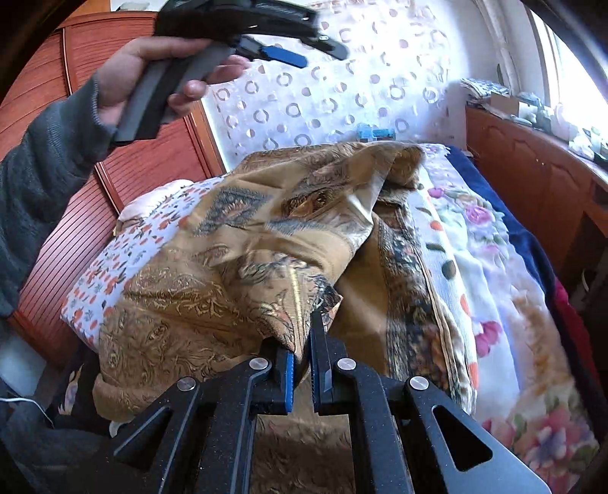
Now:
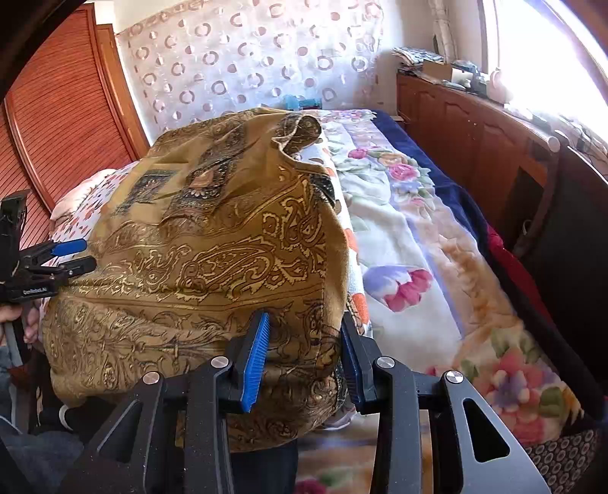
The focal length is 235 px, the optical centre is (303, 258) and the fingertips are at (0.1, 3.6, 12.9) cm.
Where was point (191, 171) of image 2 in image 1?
[286, 198]
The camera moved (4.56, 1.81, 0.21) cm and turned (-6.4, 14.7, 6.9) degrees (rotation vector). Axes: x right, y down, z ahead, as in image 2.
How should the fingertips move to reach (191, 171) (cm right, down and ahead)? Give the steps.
Same point in image 1: (286, 198)
Lens distortion: too large to triangulate
Depth by eye ≈ 27.9 cm
Right of the camera ≈ -15.4 cm
Down from the camera ≈ -11.9 cm
From the fingertips = (right, down, depth) - fingertips = (-15.4, -11.9, 27.9) - (0.1, 3.6, 12.9) = (-15.5, -15.5, 15.0) cm
Between the fingers? no
